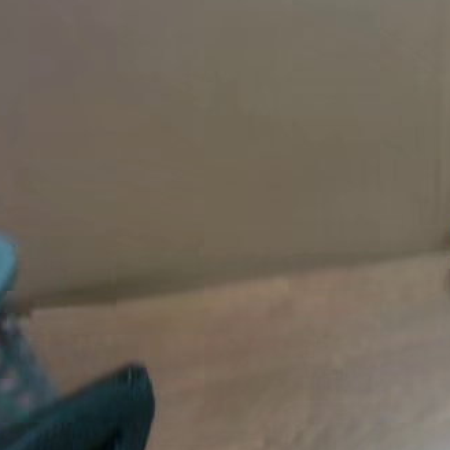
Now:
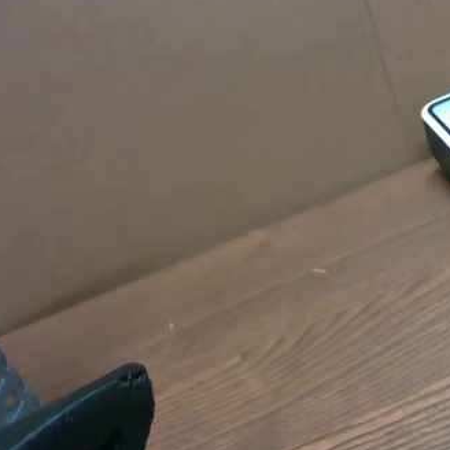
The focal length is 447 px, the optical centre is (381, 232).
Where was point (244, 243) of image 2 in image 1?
[268, 291]
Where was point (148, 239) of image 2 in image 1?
[178, 261]
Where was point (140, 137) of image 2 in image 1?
[194, 180]
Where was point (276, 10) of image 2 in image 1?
[354, 103]
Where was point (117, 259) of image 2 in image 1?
[143, 272]
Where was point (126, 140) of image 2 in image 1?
[180, 180]
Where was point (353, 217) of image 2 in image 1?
[373, 300]
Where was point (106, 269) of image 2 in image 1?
[131, 277]
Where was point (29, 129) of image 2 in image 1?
[90, 153]
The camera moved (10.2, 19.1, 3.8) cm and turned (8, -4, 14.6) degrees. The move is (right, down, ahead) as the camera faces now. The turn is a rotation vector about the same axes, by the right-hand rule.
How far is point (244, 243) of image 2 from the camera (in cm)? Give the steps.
Match in image 1: (268, 291)
Lens distortion: small
Corrected for the turn = (268, 291) rotated by (-8, 4, -14.6) degrees = (324, 378)
Parallax in y = 378 - 243 = 135 px
Pixels from centre = 378 - 232 = 146 px
Depth = (focal length * move down - pixels from centre * move ahead) / parallax = (447 * 19.1 - 146 * 3.8) / 135 = (8537.7 - 554.8) / 135 = 7982.9 / 135 = 59.1 cm
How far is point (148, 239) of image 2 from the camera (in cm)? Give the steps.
Match in image 1: (178, 261)
Lens distortion: small
Corrected for the turn = (178, 261) rotated by (-8, 4, -14.6) degrees = (231, 369)
Parallax in y = 369 - 239 = 130 px
Pixels from centre = 369 - 232 = 137 px
Depth = (focal length * move down - pixels from centre * move ahead) / parallax = (447 * 19.1 - 137 * 3.8) / 130 = (8537.7 - 520.6) / 130 = 8017.1 / 130 = 61.7 cm
